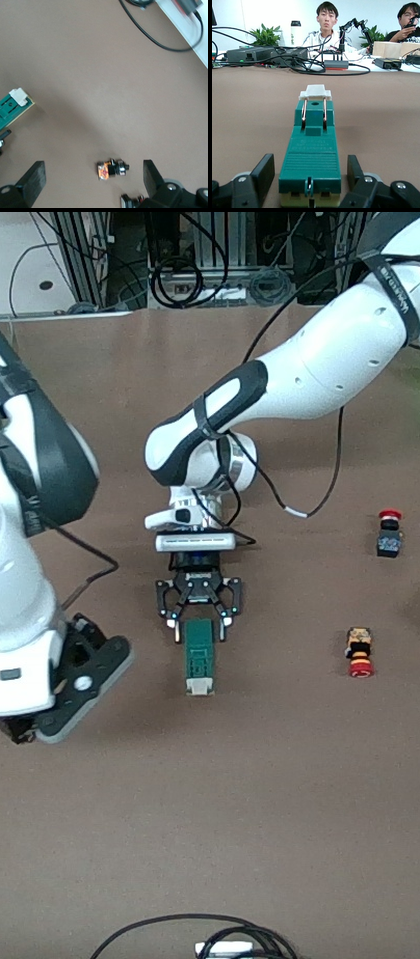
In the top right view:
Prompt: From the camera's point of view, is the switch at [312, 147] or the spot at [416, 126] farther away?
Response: The spot at [416, 126]

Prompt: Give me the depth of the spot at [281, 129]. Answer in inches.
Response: Roughly 9.0 in

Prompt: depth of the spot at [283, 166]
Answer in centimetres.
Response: Roughly 12.4 cm

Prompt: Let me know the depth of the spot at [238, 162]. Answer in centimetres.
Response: Roughly 17.1 cm

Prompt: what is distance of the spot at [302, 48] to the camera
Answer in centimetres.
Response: Roughly 80.3 cm

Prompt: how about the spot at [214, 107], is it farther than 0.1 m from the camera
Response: Yes

